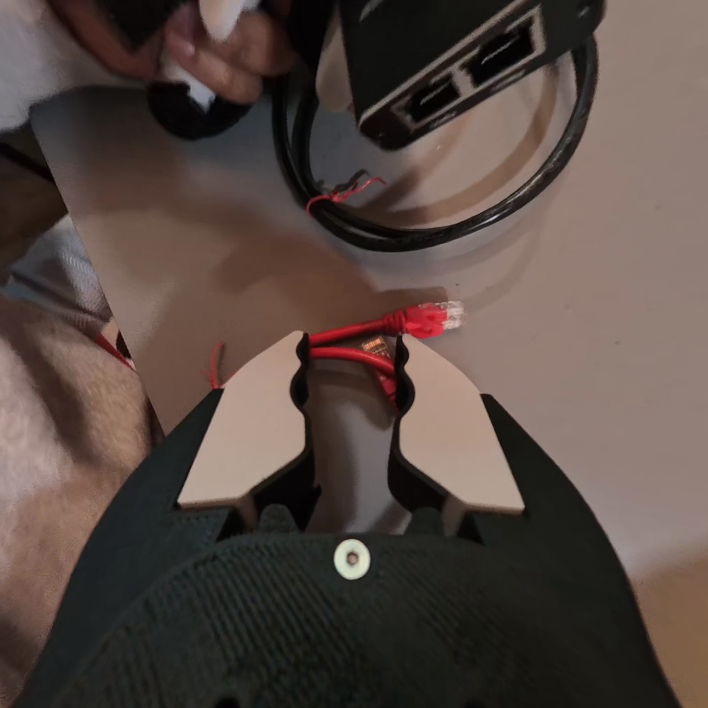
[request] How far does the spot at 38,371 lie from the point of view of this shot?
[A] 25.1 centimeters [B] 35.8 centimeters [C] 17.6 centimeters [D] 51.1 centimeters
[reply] [C] 17.6 centimeters
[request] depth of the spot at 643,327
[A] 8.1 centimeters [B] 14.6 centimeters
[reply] [B] 14.6 centimeters
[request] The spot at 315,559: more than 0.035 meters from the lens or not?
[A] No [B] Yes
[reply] [B] Yes
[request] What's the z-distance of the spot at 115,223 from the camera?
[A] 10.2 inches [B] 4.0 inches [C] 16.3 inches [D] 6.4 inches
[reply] [D] 6.4 inches
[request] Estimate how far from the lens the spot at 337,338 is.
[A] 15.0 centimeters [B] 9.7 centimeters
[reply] [A] 15.0 centimeters
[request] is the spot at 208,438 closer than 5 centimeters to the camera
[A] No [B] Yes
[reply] [A] No
